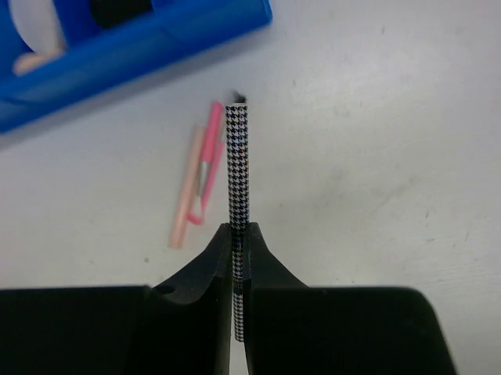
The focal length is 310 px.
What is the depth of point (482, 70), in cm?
25.6
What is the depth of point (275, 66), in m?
0.285
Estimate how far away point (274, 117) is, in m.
0.291
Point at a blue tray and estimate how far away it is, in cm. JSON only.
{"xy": [103, 58], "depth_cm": 24.7}
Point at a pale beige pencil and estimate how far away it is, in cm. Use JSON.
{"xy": [178, 232], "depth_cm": 32.1}
